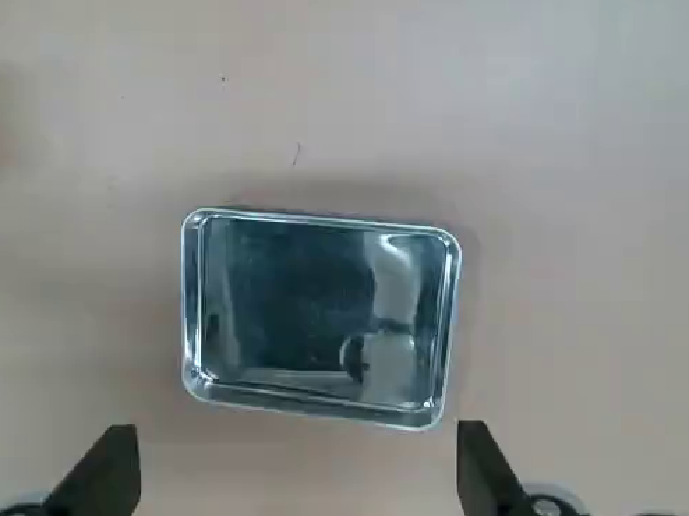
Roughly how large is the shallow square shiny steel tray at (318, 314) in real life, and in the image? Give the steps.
Physical span ≈ 27.3 cm
Edge pixels: (182, 304), (453, 331)
Apparent span = √((453 - 182)² + (331 - 304)²) = 272 px
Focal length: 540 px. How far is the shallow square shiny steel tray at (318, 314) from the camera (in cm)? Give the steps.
Distance from the camera = focal length · physical span / apparent span = 540 · 27.3 / 272 = 54.2 cm
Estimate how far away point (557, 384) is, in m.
0.516
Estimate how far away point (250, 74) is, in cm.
49.8
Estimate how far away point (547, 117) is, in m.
0.466
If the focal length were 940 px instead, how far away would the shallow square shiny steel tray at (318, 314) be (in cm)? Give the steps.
Distance from the camera = focal length · physical span / apparent span = 940 · 27.3 / 272 = 94.3 cm
